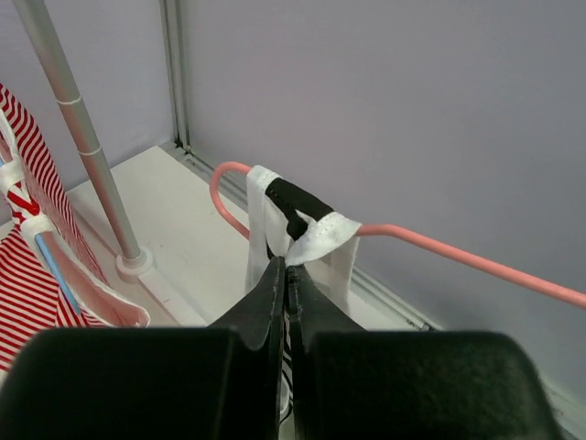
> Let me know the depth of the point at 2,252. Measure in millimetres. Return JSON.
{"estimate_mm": 539}
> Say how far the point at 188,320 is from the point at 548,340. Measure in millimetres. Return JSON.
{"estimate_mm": 529}
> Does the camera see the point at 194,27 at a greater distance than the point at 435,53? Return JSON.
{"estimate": true}
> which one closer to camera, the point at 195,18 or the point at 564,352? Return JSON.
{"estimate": "point at 564,352"}
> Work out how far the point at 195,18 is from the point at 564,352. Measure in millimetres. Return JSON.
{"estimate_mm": 773}
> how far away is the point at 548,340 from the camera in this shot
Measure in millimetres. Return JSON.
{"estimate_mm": 519}
